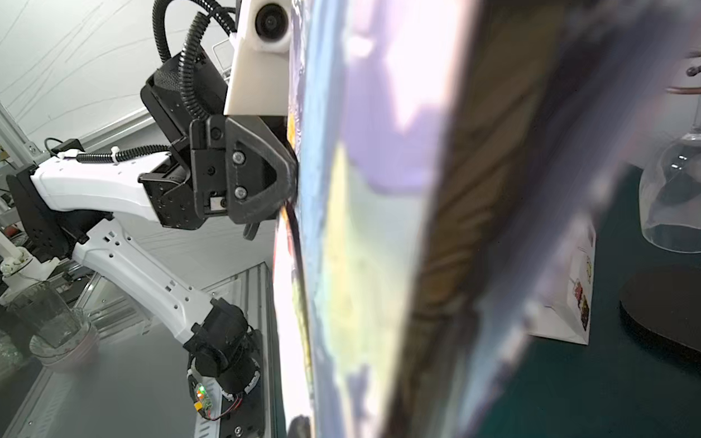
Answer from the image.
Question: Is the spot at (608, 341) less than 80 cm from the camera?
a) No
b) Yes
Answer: b

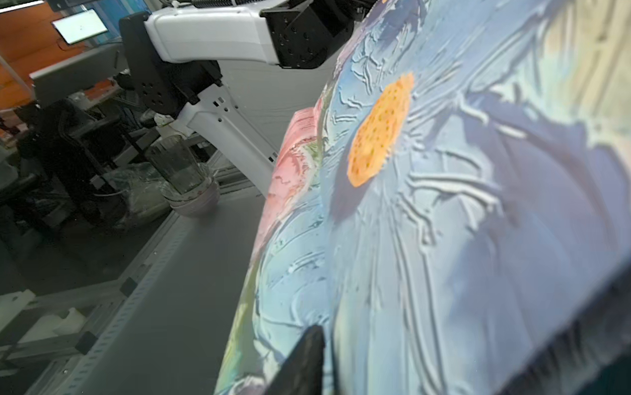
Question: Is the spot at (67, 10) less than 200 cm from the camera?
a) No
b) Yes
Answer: b

